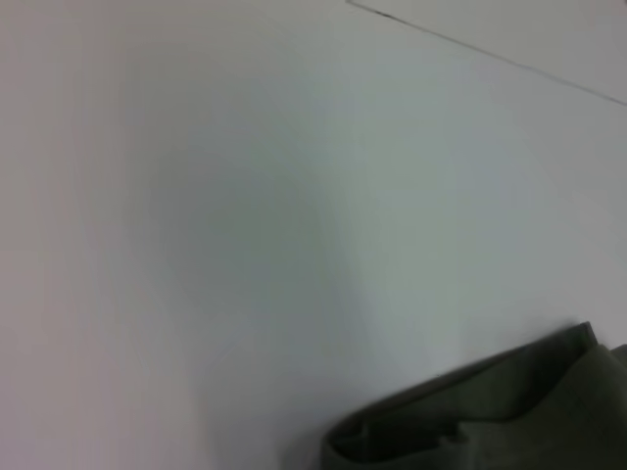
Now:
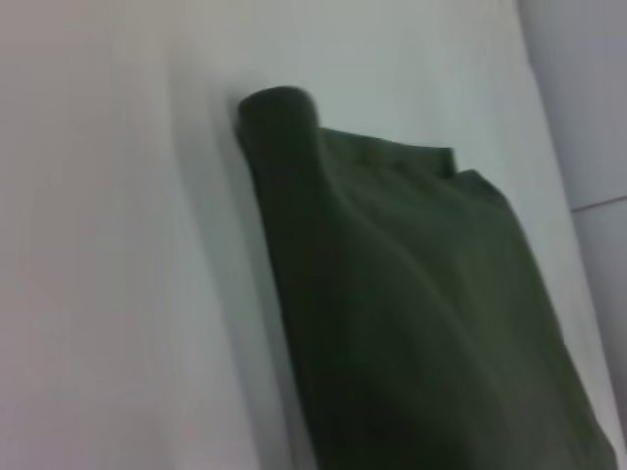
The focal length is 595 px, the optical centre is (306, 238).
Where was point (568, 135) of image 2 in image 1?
out of view
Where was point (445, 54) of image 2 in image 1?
[552, 177]
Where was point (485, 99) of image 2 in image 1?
[622, 206]
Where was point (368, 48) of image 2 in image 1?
[433, 228]
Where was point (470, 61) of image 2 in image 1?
[592, 166]
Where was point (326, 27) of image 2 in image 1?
[367, 233]
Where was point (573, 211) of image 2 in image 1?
out of view
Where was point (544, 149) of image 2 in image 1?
out of view
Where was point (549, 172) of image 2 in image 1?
out of view
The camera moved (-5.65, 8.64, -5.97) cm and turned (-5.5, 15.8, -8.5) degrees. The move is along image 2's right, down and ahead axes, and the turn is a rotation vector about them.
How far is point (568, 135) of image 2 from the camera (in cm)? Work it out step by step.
Same point in image 1: out of view, so can't triangulate
Depth by eye ≈ 78.3 cm
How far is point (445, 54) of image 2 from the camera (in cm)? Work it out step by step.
Same point in image 1: (552, 177)
Lens distortion: small
With the camera's turn undone = (552, 177) rotated by (5.5, -15.8, 8.5) degrees = (387, 148)
Parallax in y = 148 - 54 = 94 px
Pixels from centre = 148 - 238 = -90 px
Depth = (focal length · move down - pixels from centre · move ahead) / parallax = (595 · 8.64 - (-90) · (-5.97)) / 94 = (5140.8 - 537.3) / 94 = 4603.5 / 94 = 49.0 cm
